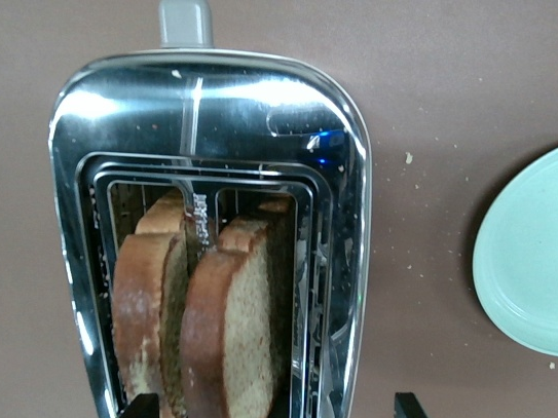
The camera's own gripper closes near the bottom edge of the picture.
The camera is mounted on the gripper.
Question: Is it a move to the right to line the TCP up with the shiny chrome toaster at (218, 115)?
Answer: no

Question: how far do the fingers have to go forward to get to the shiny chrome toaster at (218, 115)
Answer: 11 millimetres

